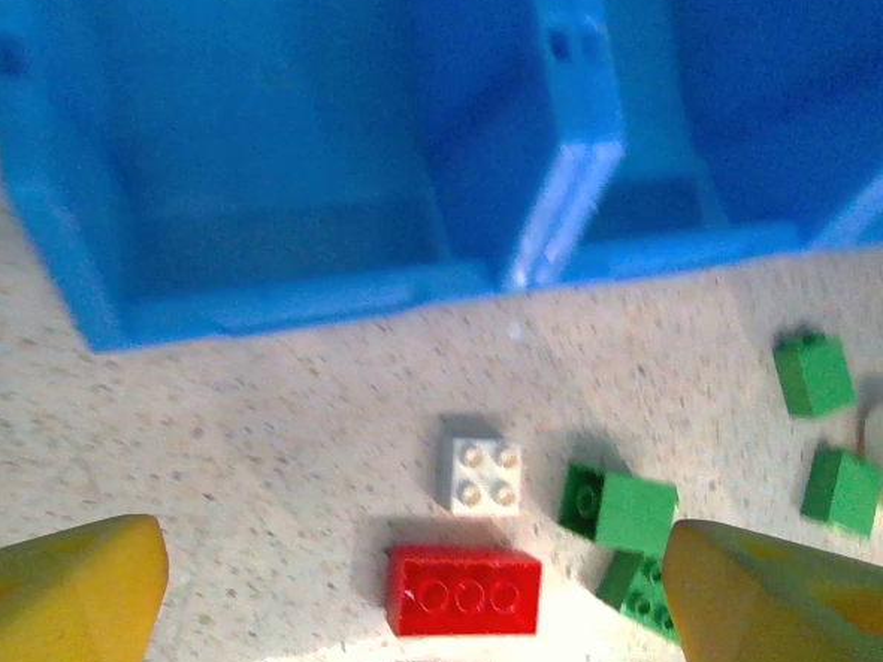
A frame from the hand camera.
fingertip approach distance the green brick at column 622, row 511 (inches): 5
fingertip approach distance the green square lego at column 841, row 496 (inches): 7
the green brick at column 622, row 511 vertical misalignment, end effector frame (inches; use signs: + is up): -4
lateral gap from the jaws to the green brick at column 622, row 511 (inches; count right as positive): 4
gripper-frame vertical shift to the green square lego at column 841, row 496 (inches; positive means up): -6
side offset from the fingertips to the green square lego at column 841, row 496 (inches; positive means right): 9
